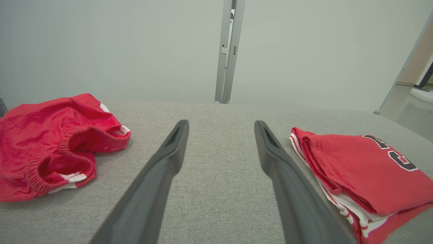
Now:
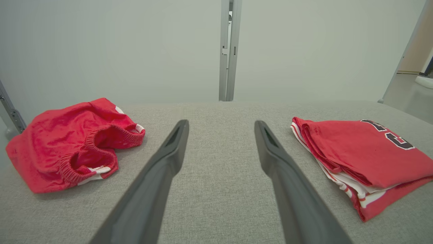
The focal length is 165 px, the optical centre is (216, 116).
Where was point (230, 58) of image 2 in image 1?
[229, 57]
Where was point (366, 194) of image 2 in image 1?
[369, 221]
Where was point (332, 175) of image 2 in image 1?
[332, 197]
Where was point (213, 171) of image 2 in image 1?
[203, 185]
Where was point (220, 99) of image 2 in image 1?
[216, 100]
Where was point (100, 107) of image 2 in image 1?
[83, 104]
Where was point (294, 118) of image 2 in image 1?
[293, 129]
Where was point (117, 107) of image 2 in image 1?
[102, 105]
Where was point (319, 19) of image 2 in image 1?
[323, 25]
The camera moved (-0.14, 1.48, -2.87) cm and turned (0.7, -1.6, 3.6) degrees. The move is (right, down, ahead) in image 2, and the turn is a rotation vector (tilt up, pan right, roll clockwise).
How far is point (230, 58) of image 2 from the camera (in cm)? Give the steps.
In image 1: (229, 57)
Lens distortion: small
Without the rotation = (229, 57) rotated by (-0.7, 1.6, -3.6) degrees = (230, 58)
Shift in x = 230 - 230 = 0 px, too small to triangulate
Estimated depth: about 76.7 cm
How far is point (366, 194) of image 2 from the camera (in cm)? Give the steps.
In image 1: (369, 221)
Lens distortion: too large to triangulate
Estimated depth: about 21.9 cm
